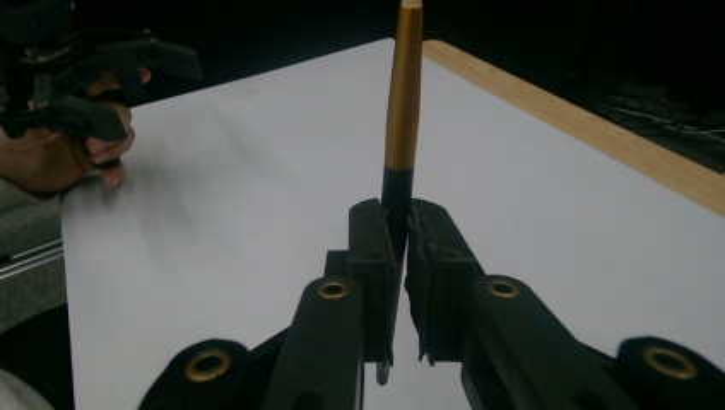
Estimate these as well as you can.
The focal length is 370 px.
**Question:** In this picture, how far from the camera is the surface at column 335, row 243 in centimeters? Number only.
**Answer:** 31.5

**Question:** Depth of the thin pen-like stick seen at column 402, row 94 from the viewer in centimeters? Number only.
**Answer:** 8.1

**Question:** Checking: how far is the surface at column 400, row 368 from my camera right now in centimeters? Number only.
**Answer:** 24.0

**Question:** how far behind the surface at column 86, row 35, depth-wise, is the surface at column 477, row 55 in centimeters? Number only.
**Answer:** 123.0

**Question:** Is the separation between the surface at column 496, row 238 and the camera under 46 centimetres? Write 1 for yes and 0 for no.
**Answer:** 1

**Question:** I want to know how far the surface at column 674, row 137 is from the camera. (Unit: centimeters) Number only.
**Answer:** 159.6

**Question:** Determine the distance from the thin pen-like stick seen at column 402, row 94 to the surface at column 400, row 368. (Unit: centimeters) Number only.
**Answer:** 20.6

